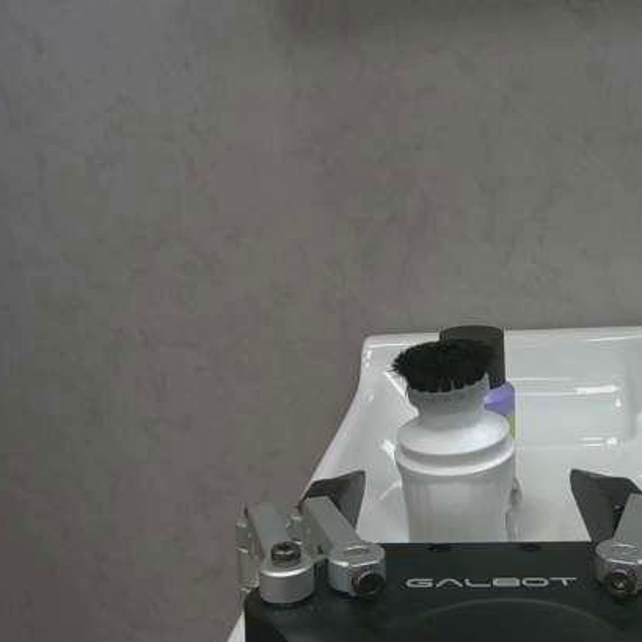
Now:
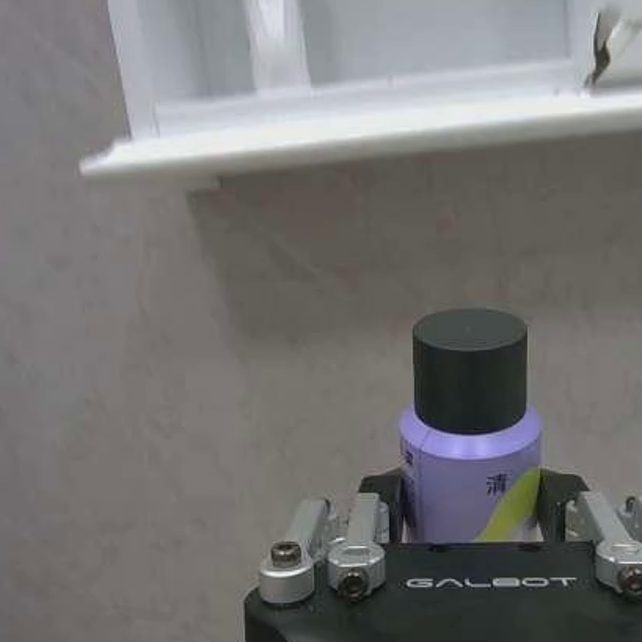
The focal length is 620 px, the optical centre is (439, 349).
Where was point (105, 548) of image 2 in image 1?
[135, 274]
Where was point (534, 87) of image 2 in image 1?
out of view
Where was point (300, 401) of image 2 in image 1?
[345, 107]
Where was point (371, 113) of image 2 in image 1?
out of view
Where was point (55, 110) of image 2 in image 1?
out of view
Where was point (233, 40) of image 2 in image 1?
out of view
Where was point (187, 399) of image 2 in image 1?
[226, 103]
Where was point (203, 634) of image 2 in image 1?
[233, 371]
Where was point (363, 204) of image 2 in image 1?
out of view
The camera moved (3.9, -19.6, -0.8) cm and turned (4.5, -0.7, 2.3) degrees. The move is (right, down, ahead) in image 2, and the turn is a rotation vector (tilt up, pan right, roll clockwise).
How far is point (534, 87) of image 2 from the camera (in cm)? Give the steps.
In image 1: out of view, so can't triangulate
Depth by eye ≈ 35.0 cm
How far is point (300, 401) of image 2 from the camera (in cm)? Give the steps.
In image 1: (345, 107)
Lens distortion: small
Corrected for the turn = (345, 107) rotated by (-4.5, 0.7, -2.3) degrees = (347, 166)
Shift in y = 166 - 401 = -235 px
Pixels from centre = 166 - 349 = -183 px
Depth = (focal length × move down - pixels from centre × move ahead) / shift = (620 × (-19.6) - (-183) × (-0.8)) / (-235) = (-12152 - 146.4) / (-235) = -12298.4 / (-235) = 52.3 cm
